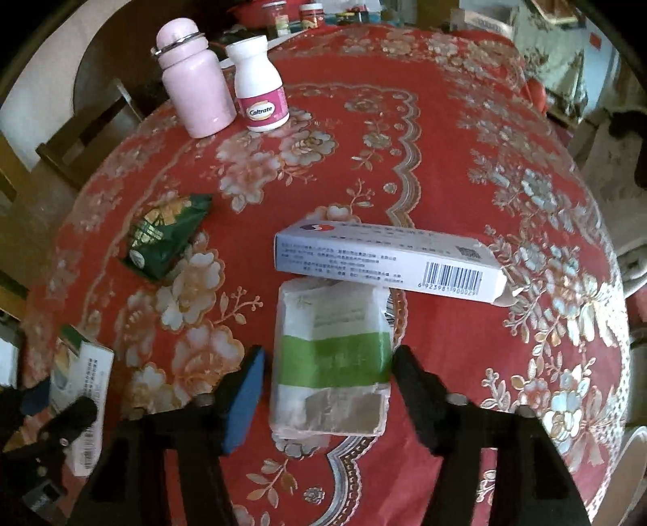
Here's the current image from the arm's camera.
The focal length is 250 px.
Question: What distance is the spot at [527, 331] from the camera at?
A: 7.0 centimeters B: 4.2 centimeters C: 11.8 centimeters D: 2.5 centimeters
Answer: C: 11.8 centimeters

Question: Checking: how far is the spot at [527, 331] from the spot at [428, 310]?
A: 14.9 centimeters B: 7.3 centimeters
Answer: B: 7.3 centimeters

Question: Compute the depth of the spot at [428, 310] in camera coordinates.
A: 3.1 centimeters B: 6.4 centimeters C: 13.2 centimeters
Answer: C: 13.2 centimeters

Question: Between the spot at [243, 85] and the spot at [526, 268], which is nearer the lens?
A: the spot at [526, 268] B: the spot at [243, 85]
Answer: A: the spot at [526, 268]

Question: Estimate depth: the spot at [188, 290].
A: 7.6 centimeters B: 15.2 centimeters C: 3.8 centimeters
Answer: B: 15.2 centimeters

